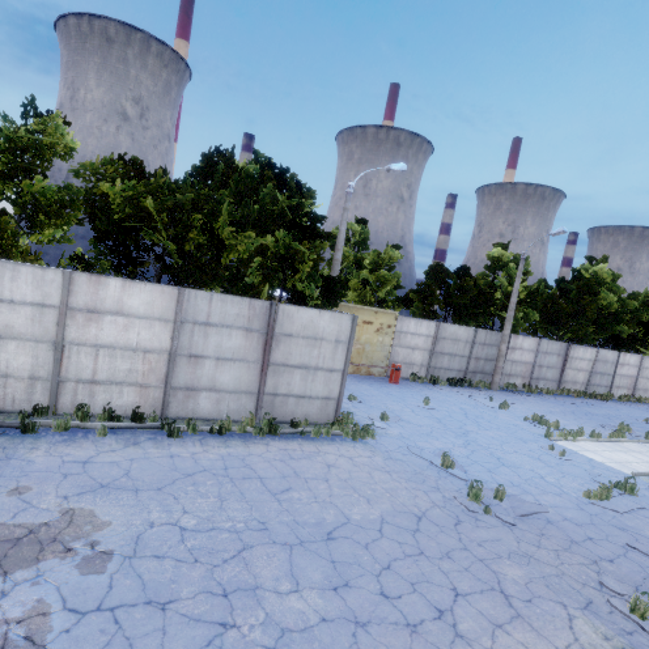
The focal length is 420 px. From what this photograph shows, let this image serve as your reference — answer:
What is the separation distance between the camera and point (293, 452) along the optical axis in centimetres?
1104

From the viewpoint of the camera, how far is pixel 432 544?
25.9 feet

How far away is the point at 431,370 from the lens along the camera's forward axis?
26366 mm

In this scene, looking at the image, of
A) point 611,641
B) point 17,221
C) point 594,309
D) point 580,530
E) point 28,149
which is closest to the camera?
point 611,641

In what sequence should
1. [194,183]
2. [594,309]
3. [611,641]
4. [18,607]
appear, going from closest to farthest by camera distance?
[18,607] → [611,641] → [194,183] → [594,309]

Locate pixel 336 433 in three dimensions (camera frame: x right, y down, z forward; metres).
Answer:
(0.37, 3.42, 12.98)

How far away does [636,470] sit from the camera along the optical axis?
50.5 ft

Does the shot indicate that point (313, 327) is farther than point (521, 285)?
No

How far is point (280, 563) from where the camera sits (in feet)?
21.3

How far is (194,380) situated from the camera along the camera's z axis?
11868mm

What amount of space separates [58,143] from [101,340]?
538cm

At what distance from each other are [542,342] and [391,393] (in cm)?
1530

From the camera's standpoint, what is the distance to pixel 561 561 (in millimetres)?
8199

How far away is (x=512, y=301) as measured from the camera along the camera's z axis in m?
27.1

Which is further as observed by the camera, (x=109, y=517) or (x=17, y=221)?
(x=17, y=221)

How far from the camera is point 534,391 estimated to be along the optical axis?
29.3 m

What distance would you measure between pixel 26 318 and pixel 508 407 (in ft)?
69.6

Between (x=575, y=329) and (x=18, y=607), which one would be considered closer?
(x=18, y=607)

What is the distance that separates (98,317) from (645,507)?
1569 centimetres

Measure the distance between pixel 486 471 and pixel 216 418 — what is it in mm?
8038

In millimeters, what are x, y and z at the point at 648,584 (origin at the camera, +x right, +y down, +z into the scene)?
(5979, 4827, 7975)

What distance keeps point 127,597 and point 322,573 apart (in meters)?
2.82

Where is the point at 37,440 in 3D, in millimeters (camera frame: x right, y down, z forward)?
(-6361, 2577, 8898)
